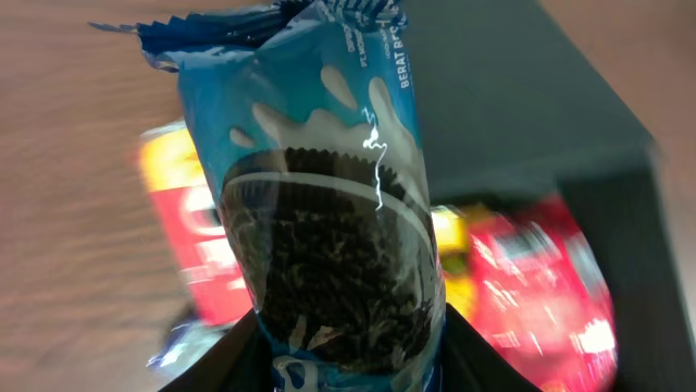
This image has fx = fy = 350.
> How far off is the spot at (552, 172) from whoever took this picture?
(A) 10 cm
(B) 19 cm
B
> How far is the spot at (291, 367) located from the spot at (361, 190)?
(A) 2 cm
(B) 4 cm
B
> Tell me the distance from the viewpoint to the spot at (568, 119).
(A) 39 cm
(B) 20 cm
B
